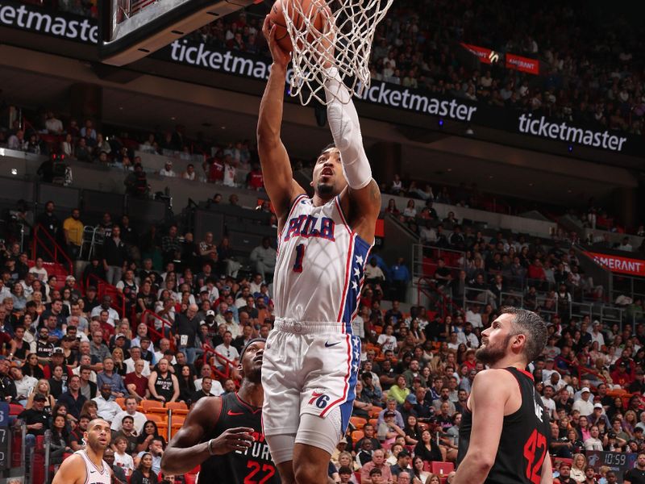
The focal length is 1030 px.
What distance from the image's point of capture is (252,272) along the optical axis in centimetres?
1830

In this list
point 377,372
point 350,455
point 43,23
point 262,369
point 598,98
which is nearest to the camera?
point 262,369

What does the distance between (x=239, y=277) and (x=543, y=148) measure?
34.0ft

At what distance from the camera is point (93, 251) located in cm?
1731

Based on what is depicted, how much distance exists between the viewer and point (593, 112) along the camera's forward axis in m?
25.2

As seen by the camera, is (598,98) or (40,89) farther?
(598,98)

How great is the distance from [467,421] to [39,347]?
888 cm

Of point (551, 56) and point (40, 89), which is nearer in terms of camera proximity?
point (40, 89)

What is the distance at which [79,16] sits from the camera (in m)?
18.3

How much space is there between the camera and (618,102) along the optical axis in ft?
86.3

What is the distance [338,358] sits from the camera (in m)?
4.29

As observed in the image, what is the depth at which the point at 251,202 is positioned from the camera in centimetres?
2139

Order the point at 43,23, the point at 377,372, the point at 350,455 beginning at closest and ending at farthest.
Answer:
the point at 350,455, the point at 377,372, the point at 43,23

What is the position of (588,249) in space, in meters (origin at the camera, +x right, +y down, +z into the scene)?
(6.37, 0.18, 24.73)

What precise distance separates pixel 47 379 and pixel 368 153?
15054 millimetres

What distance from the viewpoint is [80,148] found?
1936cm

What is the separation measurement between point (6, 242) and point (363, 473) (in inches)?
301

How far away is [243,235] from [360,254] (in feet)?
49.6

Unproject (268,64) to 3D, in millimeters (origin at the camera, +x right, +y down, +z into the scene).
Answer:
(-1082, -3517, 20500)

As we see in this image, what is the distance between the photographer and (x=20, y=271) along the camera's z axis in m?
14.6

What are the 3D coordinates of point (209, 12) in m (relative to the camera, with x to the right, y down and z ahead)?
(-0.54, -1.10, 4.93)

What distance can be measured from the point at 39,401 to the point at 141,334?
9.63ft

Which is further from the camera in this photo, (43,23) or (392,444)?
(43,23)
